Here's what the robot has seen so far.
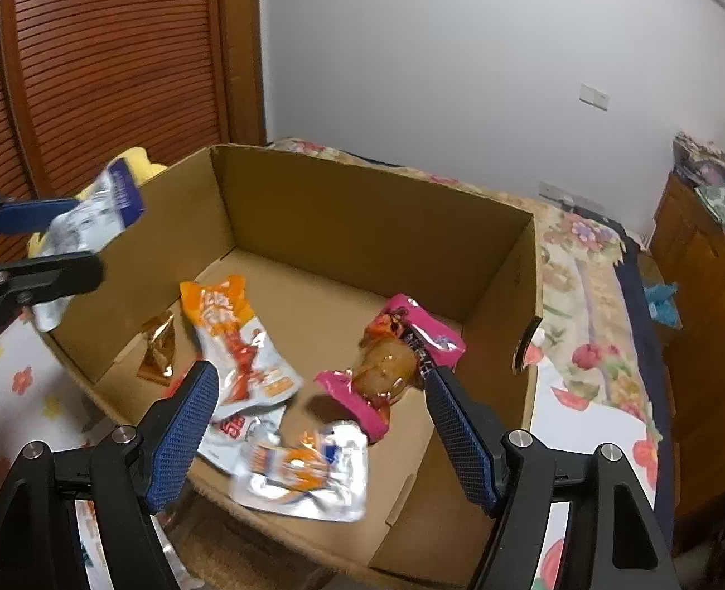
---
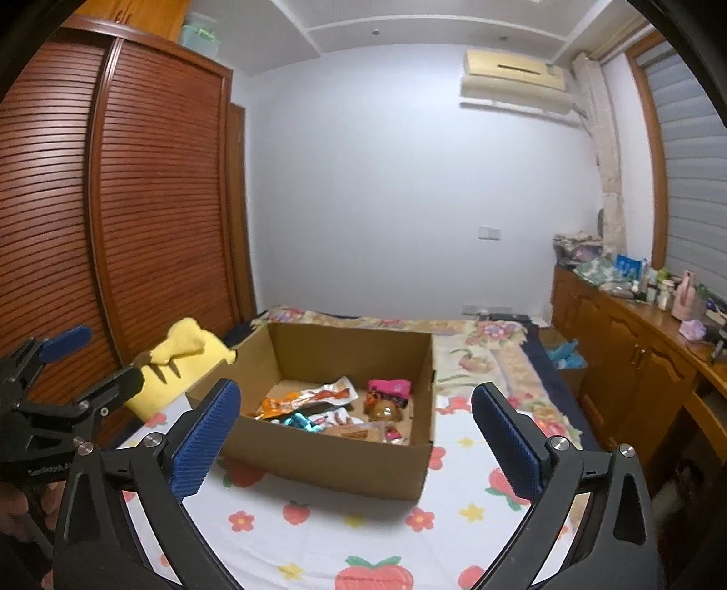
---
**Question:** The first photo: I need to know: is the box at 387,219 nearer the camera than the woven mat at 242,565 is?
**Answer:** no

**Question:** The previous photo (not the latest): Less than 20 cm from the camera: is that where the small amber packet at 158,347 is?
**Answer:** no

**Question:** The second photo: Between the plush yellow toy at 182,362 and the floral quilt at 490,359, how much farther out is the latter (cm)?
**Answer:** Measured from the camera, the floral quilt at 490,359 sits behind the plush yellow toy at 182,362 by 38.5 cm.

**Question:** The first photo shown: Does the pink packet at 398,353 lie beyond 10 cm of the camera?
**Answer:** yes

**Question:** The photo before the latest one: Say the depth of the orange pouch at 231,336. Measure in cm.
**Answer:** The orange pouch at 231,336 appears at a camera distance of 26.1 cm.

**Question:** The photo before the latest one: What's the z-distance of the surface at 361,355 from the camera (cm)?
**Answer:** The distance between the lens and the surface at 361,355 is 27.8 cm.

